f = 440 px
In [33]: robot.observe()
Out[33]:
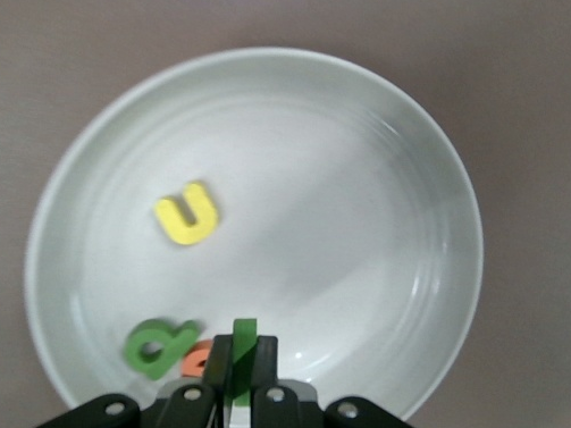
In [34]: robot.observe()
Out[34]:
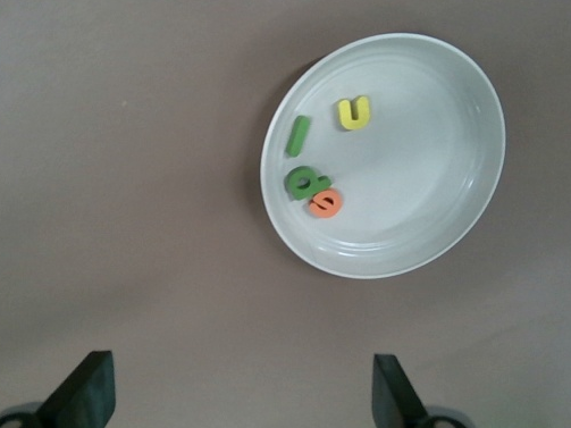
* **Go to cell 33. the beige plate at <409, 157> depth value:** 20 cm
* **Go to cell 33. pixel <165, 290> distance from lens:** 20 cm
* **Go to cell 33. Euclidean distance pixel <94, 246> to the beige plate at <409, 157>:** 15 cm
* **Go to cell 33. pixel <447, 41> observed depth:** 21 cm
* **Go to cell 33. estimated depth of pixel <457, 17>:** 20 cm
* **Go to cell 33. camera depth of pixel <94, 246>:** 19 cm
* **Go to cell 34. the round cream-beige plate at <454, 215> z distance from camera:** 38 cm
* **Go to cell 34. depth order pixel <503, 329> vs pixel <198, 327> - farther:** pixel <503, 329>
